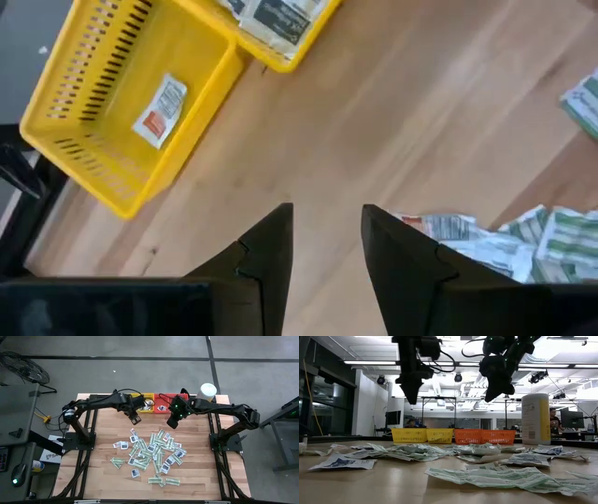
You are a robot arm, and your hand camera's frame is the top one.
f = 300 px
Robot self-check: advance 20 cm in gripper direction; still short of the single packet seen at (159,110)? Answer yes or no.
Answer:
no
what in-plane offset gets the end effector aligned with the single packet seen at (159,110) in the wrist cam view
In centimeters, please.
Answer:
left 13 cm / up 2 cm
